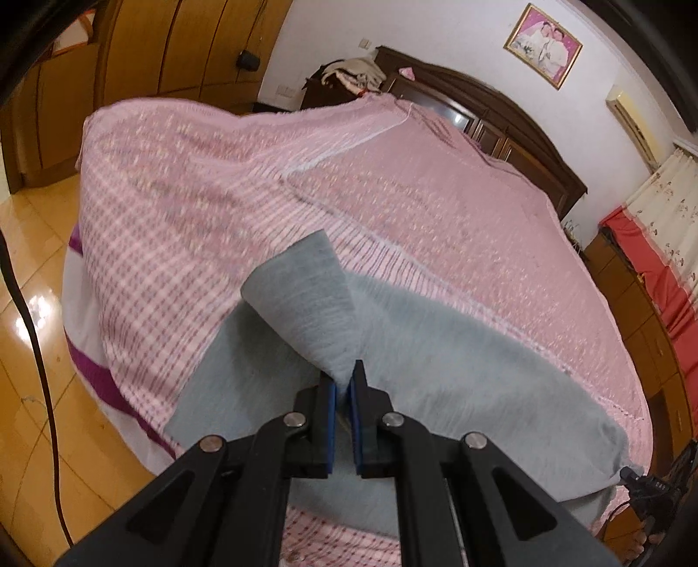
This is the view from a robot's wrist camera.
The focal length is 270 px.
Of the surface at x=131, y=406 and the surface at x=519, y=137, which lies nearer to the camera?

the surface at x=131, y=406

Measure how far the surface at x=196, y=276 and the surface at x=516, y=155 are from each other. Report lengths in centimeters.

225.4 cm

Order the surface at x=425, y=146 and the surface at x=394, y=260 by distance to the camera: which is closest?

the surface at x=394, y=260

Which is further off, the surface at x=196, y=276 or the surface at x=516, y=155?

the surface at x=516, y=155

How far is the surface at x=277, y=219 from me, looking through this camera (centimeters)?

24.8 cm

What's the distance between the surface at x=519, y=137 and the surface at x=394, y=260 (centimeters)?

214.3 cm

